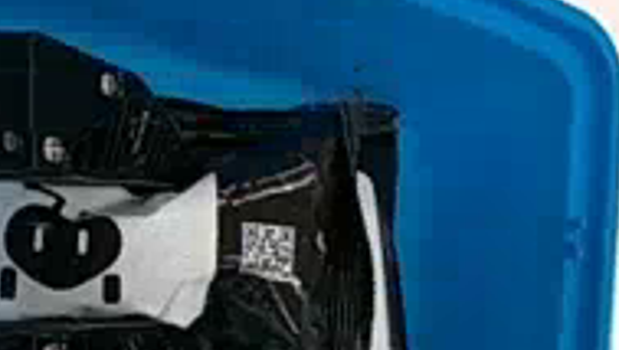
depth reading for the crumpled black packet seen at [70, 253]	16 centimetres
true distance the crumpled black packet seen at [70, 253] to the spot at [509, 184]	15 centimetres
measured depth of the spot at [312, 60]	23 centimetres
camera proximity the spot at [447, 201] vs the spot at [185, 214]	the spot at [185, 214]
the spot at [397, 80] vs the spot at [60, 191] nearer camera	the spot at [60, 191]
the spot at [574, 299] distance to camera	21 centimetres
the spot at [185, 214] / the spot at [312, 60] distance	9 centimetres
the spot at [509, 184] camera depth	24 centimetres
